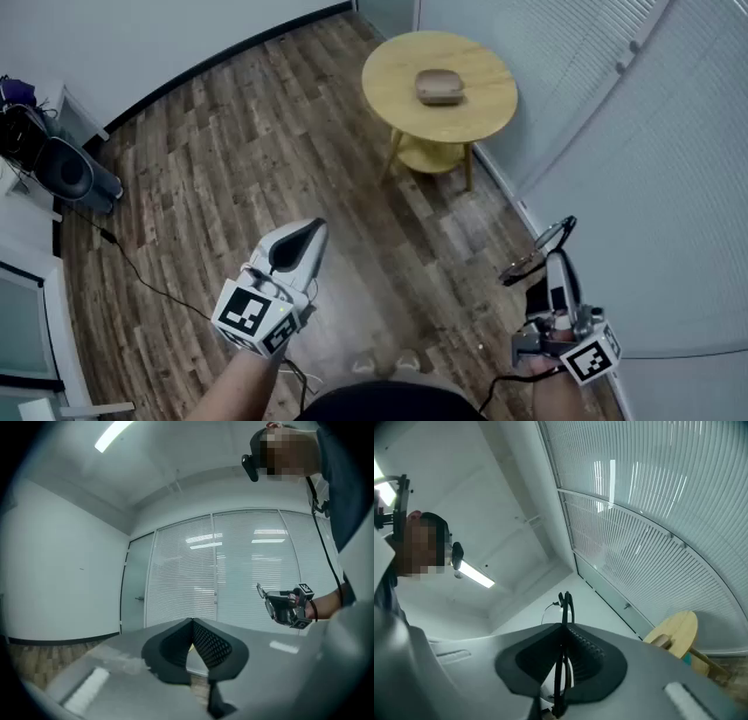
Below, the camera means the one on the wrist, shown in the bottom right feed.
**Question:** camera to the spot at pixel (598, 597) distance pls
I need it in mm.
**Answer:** approx. 2288 millimeters

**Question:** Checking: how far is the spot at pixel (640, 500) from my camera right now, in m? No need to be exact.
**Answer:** approx. 0.48 meters

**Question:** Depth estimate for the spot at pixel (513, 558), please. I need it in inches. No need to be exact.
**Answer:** approx. 100 inches

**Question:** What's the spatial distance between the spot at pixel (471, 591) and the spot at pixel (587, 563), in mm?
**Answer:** approx. 2886 millimeters

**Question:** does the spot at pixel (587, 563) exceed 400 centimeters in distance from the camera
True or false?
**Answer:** false

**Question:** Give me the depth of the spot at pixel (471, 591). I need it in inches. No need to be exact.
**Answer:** approx. 88 inches

